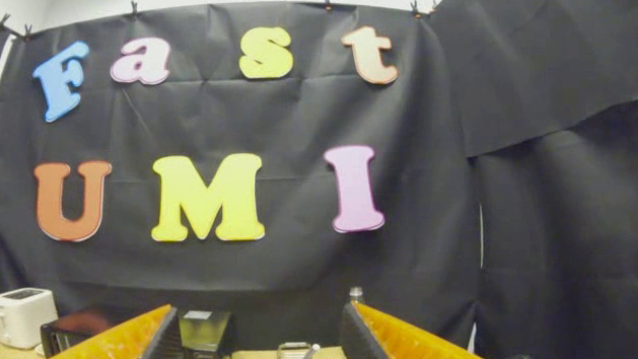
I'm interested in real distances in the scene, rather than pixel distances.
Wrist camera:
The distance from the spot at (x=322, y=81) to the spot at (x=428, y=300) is 37.5 inches.
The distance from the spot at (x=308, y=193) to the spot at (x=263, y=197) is 5.8 inches.
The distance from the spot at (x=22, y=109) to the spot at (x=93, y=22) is 22.5 inches.
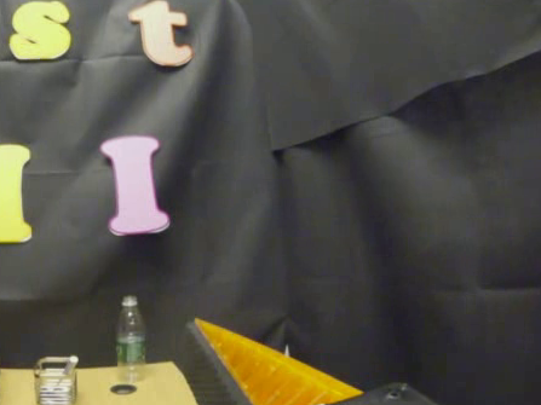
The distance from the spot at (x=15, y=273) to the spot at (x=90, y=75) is 28.3 inches.
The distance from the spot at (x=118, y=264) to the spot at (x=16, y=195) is 14.1 inches.
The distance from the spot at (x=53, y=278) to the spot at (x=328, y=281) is 28.9 inches.
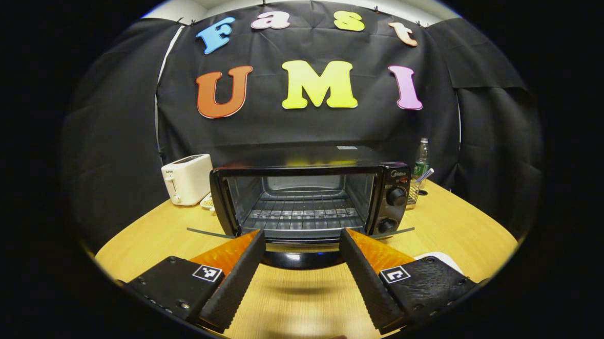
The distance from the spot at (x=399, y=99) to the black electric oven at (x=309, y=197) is 27.6 inches.
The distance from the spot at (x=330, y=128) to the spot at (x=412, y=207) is 19.1 inches.
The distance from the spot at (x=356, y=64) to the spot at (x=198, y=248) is 39.1 inches.
